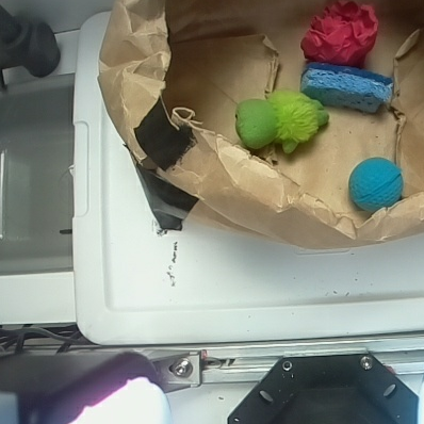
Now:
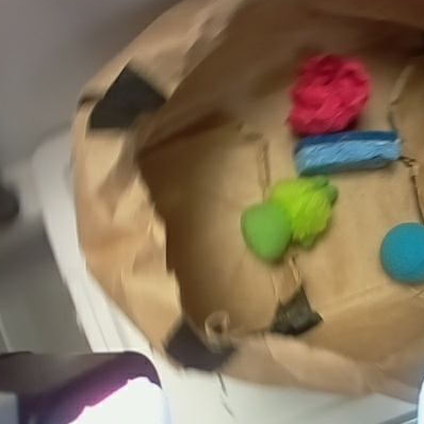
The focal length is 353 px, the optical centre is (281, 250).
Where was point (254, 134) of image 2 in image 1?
[272, 49]
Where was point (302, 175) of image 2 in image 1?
[302, 92]
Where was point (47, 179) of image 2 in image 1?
[90, 44]
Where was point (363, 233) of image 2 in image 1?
[340, 163]
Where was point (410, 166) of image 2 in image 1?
[398, 119]
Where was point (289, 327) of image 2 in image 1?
hidden
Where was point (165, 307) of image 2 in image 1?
[148, 98]
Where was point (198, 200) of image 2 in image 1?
[209, 93]
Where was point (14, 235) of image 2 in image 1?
[45, 84]
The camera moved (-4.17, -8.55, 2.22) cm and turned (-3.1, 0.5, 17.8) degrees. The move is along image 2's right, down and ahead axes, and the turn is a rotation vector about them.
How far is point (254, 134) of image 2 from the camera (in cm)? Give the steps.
Same point in image 1: (272, 49)
Lens distortion: small
With the camera's turn undone = (272, 49) rotated by (3.1, -0.5, -17.8) degrees = (203, 36)
Disparity in y = 36 − 134 = -98 px
Pixels from centre = 36 − 250 = -214 px
Depth = (focal length × move down − pixels from centre × move ahead) ÷ disparity = (353 × (-8.55) − (-214) × 2.22) ÷ (-98) = (-3018.15 − (-475.08)) ÷ (-98) = -2543.07 ÷ (-98) = 25.9 cm
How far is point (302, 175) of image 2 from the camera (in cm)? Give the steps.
Same point in image 1: (302, 92)
Lens distortion: small
With the camera's turn undone = (302, 92) rotated by (3.1, -0.5, -17.8) degrees = (246, 70)
Disparity in y = 70 − 175 = -105 px
Pixels from centre = 70 − 250 = -180 px
Depth = (focal length × move down − pixels from centre × move ahead) ÷ disparity = (353 × (-8.55) − (-180) × 2.22) ÷ (-105) = (-3018.15 − (-399.6)) ÷ (-105) = -2618.55 ÷ (-105) = 24.9 cm
